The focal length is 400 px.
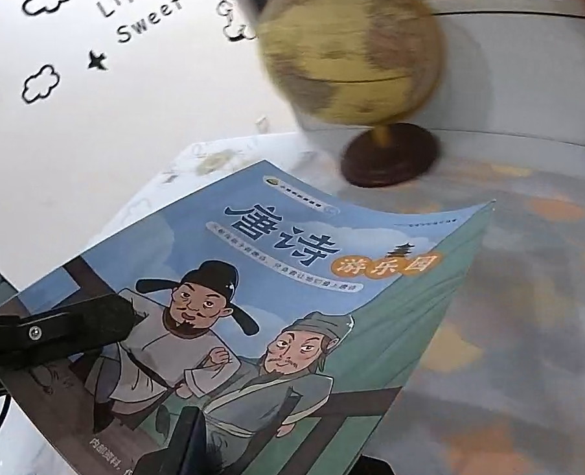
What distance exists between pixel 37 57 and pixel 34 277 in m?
0.88

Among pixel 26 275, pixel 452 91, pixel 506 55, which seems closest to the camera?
pixel 506 55

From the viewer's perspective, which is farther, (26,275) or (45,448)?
(26,275)

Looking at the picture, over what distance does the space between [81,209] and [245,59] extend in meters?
1.15

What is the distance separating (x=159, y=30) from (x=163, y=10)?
11.4cm

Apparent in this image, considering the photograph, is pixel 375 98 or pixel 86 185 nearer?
pixel 375 98

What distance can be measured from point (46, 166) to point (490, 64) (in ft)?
4.79

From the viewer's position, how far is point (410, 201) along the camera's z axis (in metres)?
0.42

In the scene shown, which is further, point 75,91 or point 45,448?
point 75,91

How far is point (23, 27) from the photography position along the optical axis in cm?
113.7

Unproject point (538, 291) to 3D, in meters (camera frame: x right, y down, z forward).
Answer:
(0.198, 0.033, 0.276)

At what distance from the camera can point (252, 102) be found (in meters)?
2.06

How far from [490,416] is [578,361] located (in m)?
0.08

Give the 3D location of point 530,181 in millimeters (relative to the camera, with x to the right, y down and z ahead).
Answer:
(258, -74, 380)

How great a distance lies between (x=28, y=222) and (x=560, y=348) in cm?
158.1

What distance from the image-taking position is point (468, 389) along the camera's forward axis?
239mm

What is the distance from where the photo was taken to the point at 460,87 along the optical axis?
482mm

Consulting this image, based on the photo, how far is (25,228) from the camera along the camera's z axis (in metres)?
1.27

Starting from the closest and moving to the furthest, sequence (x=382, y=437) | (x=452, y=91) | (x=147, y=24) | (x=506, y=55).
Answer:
(x=382, y=437) < (x=506, y=55) < (x=452, y=91) < (x=147, y=24)

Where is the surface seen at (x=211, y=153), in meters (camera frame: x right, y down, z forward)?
(-0.157, -0.171, 0.780)

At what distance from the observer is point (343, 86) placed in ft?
1.23

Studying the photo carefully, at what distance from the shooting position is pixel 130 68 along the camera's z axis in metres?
1.52

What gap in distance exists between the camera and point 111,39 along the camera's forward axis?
1433mm
